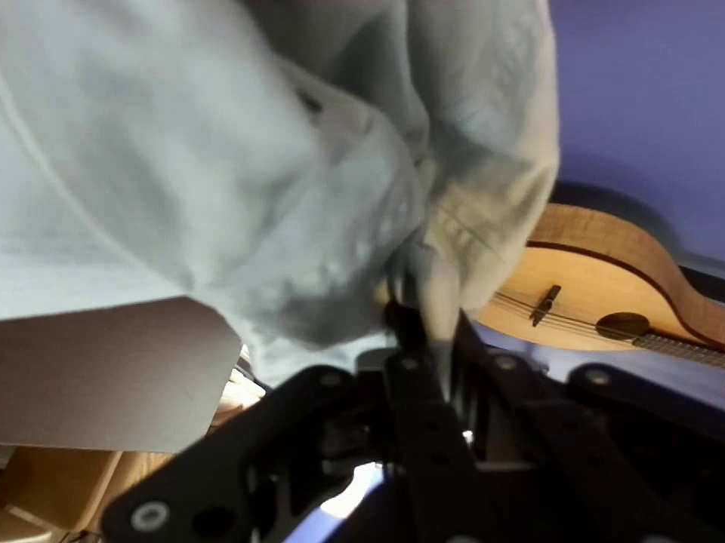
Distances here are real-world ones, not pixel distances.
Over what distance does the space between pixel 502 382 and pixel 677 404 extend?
0.033 metres

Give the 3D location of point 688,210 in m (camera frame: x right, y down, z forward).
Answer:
(0.342, -0.065, 0.609)

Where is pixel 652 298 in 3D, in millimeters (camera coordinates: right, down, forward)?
(307, 29, 613)

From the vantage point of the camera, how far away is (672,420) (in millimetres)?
108

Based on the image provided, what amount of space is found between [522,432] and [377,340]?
0.212 feet

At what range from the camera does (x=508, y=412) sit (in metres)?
0.111

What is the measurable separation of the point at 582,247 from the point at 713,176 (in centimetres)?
13.3

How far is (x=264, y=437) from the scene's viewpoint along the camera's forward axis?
99 millimetres

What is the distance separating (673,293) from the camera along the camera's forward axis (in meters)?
0.617

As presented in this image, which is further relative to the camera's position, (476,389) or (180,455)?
(476,389)

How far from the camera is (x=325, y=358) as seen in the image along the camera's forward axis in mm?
158

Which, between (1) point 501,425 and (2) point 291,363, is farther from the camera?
(2) point 291,363

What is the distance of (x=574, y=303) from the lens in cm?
67.7

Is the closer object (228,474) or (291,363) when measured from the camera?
(228,474)

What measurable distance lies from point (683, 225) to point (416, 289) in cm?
59.1

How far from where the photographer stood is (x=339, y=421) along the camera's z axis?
117mm

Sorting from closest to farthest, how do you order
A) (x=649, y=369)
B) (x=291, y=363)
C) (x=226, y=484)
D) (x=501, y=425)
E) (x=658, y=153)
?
(x=226, y=484) < (x=501, y=425) < (x=291, y=363) < (x=658, y=153) < (x=649, y=369)

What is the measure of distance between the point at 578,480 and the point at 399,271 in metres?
0.077

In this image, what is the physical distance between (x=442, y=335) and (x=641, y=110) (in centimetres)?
46.6

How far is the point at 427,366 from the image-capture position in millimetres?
126

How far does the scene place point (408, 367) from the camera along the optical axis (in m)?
0.125

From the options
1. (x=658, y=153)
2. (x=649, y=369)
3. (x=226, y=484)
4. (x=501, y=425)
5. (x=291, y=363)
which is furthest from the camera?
(x=649, y=369)

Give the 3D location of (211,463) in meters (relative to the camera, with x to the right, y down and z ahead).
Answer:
(-0.026, 0.032, 0.092)
